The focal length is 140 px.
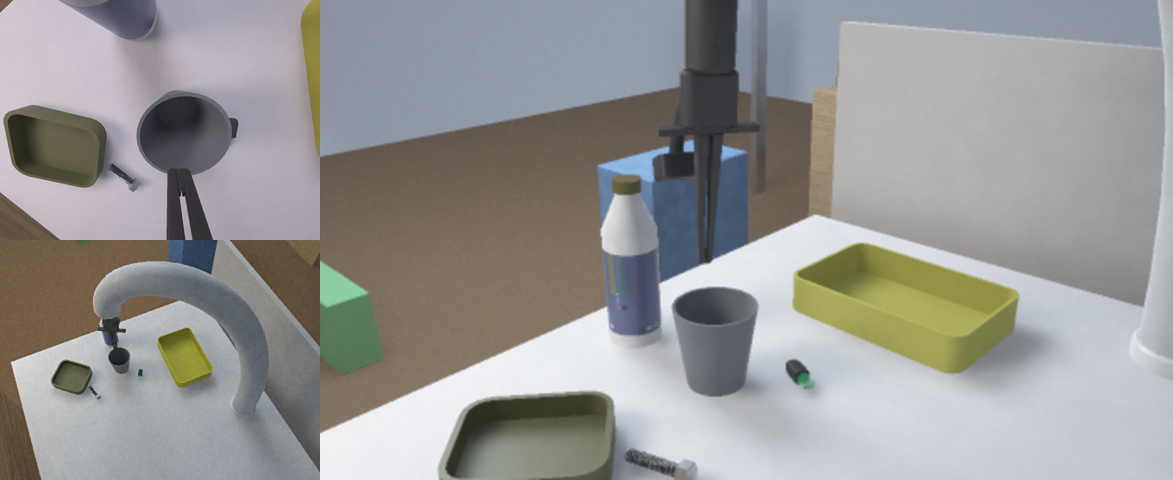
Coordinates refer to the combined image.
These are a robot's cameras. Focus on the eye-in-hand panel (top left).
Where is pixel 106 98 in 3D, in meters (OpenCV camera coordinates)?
(-0.076, -0.031, 0.196)

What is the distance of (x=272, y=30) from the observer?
15.8 centimetres

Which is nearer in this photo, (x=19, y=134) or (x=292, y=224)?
(x=19, y=134)

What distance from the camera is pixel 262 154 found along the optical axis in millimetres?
218

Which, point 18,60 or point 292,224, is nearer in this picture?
point 18,60

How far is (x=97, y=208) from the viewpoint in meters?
0.28

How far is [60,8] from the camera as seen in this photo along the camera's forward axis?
0.16 m

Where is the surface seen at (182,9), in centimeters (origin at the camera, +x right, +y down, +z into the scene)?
(2.5, -12.3, 15.4)

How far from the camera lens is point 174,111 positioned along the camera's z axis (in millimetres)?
194

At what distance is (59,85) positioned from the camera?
0.628 feet

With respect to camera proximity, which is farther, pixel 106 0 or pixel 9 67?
pixel 9 67

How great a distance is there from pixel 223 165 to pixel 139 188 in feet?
0.51

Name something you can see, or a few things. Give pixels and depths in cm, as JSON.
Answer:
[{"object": "cup", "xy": [184, 132], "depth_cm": 19.0}, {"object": "bolt", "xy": [125, 177], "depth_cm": 23.2}, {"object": "tray", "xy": [55, 145], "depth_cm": 22.5}]

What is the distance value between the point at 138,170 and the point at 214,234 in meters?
0.23

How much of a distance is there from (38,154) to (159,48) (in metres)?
0.26

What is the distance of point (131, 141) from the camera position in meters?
0.22

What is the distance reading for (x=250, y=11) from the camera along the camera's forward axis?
0.499 ft
